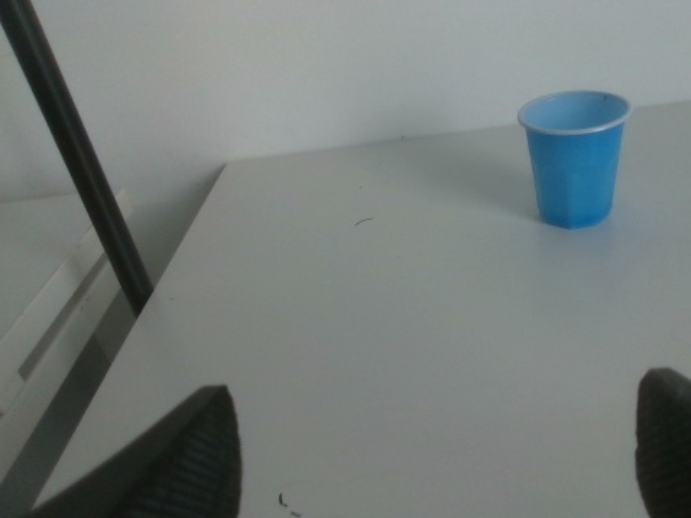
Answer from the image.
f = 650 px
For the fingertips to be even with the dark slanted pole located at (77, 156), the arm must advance 30.3 cm.
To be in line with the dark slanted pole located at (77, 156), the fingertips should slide 21.6 cm left.
